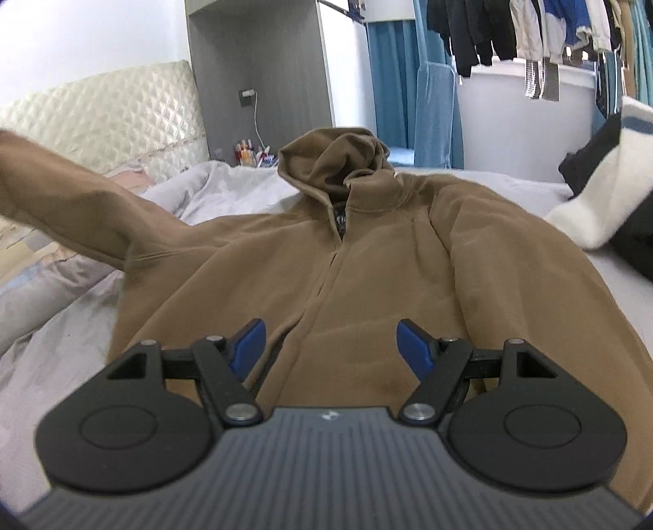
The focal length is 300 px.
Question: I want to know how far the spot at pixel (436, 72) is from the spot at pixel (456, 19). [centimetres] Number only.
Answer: 38.5

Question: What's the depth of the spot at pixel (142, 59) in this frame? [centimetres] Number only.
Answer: 85.0

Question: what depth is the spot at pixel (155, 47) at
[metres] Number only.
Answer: 0.888

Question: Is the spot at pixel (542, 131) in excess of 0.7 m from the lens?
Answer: yes

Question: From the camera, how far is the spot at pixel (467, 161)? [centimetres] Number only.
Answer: 206.1

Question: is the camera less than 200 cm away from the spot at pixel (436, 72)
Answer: yes

